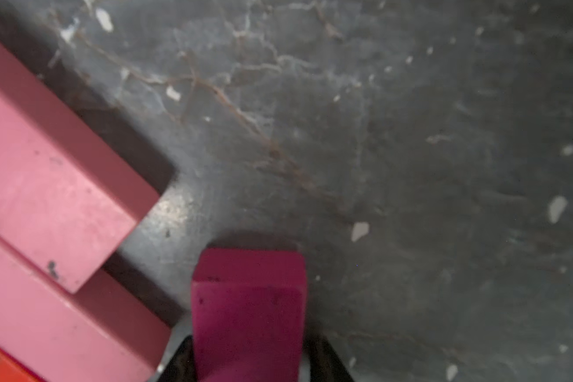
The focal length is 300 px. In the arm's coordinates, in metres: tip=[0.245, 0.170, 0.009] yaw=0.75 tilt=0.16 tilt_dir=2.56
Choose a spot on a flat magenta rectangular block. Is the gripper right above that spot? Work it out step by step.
Flat magenta rectangular block: pixel (249, 311)
Where the gripper would land: (260, 351)
Error right in the image ≈ -0.003 m
Error up in the image ≈ 0.025 m
Image right, in the arm's axes = (cos(yaw), sin(yaw)) = (cos(0.75), sin(0.75)) = (0.732, 0.682)
Image up, in the arm's axes = (-sin(yaw), cos(yaw)) = (-0.682, 0.732)
Move = error right * image right + error up * image up = -0.003 * (0.732, 0.682) + 0.025 * (-0.682, 0.732) = (-0.019, 0.016) m
Goal = tip + move = (0.245, 0.170) + (-0.019, 0.016) = (0.226, 0.186) m
Distance to move = sqrt((-0.019)^2 + 0.016^2) = 0.025 m
Lined up (within 0.02 m)? 0.025 >= 0.02, so no
